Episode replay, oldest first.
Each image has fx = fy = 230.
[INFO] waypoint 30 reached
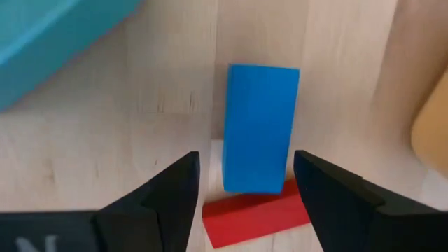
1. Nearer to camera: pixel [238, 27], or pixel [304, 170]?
pixel [304, 170]
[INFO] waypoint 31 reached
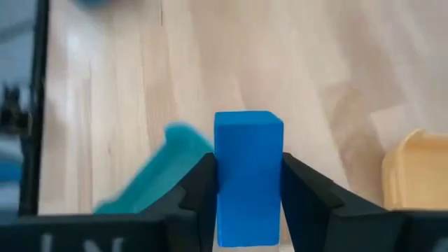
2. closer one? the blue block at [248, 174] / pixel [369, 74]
blue block at [248, 174]
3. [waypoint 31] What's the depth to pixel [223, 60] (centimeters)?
32.8
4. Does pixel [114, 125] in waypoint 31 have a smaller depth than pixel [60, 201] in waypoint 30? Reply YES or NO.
NO.
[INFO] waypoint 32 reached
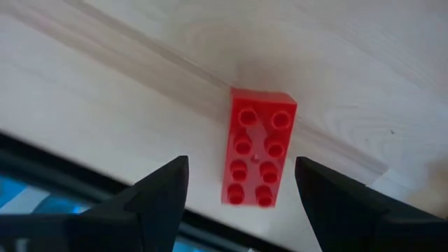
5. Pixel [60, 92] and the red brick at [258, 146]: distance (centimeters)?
11.6
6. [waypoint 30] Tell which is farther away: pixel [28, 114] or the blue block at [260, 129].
pixel [28, 114]
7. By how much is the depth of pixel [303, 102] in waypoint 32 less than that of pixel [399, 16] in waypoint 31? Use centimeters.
16.1
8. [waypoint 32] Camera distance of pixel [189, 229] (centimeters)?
16.3
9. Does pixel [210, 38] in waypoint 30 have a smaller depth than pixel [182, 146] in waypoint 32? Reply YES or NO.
YES.
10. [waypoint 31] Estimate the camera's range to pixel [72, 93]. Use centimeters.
37.1
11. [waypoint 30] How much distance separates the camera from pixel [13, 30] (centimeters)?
11.3
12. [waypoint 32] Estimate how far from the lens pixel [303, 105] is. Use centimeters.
13.1
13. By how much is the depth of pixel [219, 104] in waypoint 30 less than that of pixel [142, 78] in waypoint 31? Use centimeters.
21.9
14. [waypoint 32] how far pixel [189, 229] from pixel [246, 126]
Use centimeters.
9.7
